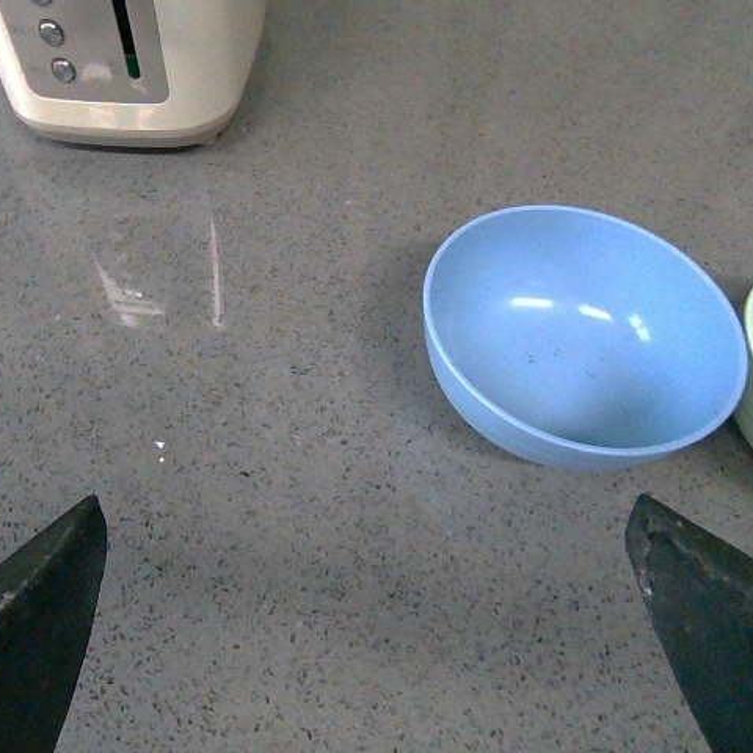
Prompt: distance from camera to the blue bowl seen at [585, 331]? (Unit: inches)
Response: about 12.3 inches

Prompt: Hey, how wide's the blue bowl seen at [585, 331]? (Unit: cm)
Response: about 13.2 centimetres

